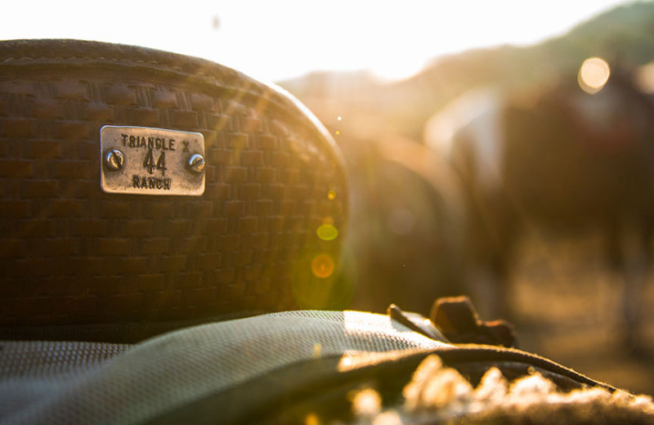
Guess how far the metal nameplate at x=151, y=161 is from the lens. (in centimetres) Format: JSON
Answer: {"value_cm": 43.2}
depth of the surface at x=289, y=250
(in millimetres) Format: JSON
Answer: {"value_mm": 466}
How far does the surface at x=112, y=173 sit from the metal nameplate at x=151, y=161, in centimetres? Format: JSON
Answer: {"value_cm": 2.1}
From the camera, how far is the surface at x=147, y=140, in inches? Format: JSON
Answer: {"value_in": 17.0}
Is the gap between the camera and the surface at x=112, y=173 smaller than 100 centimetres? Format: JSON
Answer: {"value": true}
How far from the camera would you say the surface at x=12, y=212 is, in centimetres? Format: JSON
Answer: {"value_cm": 42.1}
